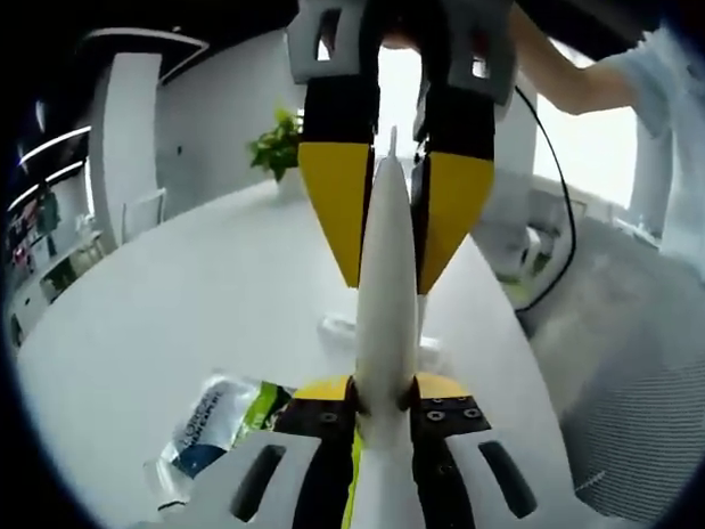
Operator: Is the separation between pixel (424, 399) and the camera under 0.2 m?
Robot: Yes
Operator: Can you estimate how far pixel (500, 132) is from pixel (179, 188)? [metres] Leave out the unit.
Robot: 3.534
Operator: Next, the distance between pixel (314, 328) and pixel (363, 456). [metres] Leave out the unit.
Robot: 0.154
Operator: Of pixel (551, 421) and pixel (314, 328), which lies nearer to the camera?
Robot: pixel (551, 421)
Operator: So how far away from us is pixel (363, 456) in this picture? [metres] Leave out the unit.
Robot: 0.133
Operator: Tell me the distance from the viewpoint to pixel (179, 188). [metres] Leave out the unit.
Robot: 2.306
